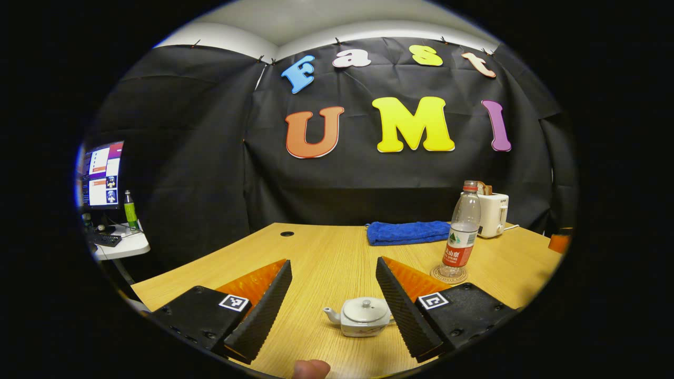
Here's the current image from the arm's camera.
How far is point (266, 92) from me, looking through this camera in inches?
32.0 in.

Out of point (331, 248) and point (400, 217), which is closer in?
Point (331, 248).

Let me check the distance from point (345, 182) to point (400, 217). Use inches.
11.2 in.

